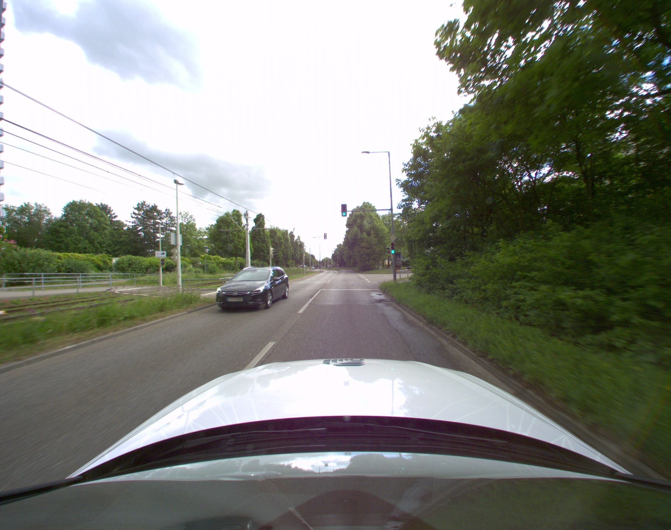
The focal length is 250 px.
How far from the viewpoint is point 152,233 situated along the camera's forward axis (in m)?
70.2

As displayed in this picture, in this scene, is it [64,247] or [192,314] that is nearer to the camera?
[192,314]

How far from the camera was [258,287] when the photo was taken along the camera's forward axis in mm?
8782

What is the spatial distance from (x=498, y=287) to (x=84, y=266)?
28.7 m

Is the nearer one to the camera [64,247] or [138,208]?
[64,247]

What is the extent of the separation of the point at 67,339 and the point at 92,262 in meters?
23.9

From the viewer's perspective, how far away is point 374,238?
179 feet

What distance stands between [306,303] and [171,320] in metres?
4.51

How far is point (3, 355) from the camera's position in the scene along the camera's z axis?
3.95 metres

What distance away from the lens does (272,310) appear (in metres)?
8.55

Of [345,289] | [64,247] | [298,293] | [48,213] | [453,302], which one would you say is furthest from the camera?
[48,213]

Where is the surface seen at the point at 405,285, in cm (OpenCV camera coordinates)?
(328, 111, 1272)

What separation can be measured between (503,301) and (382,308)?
4161mm

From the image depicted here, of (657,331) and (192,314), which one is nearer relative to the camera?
(657,331)

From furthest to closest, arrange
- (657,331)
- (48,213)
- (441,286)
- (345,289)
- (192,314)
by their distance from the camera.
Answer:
(48,213) → (345,289) → (441,286) → (192,314) → (657,331)

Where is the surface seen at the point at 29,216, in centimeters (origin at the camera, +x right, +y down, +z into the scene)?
(-8401, -1244, 6782)

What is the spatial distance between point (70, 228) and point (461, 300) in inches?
3543

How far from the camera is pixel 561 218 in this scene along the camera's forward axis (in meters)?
11.0

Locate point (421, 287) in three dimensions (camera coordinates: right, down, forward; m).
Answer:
(3.56, 1.05, 11.00)

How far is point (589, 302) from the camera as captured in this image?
3.64 m

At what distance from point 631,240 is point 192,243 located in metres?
78.4

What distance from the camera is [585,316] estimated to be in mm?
4079

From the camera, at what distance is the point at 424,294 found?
9892 mm
